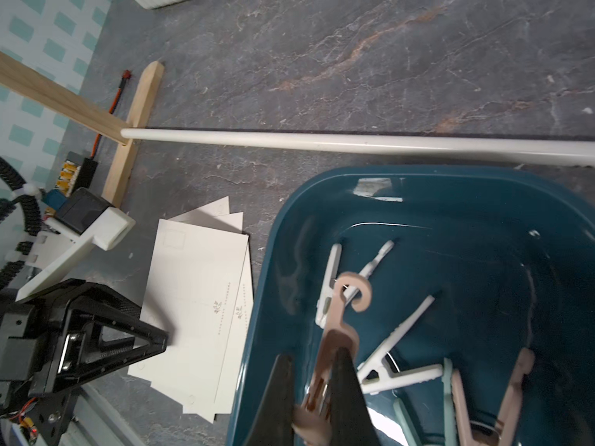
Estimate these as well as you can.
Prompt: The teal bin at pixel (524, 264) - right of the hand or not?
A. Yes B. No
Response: A

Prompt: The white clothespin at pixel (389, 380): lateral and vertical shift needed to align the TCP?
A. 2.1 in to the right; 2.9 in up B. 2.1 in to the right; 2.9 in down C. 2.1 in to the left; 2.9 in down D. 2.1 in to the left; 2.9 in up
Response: B

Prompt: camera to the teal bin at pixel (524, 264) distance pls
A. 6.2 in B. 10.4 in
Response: A

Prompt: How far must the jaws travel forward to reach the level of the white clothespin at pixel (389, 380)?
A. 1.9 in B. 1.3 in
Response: A

